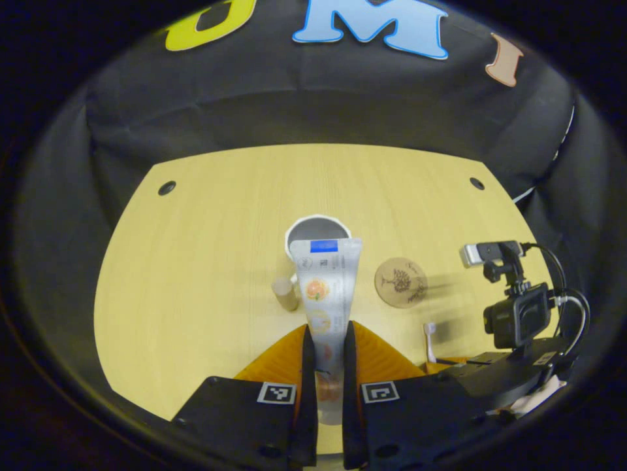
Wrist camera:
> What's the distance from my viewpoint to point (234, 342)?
approx. 27.3 cm
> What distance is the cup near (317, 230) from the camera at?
approx. 30.7 cm
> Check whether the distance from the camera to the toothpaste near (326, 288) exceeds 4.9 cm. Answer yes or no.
yes
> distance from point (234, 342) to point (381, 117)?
approx. 69.0 cm
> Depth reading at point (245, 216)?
approx. 42.1 cm
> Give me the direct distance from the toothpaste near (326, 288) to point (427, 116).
approx. 64.3 cm
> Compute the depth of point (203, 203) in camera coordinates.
approx. 44.5 cm
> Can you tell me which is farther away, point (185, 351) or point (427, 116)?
point (427, 116)
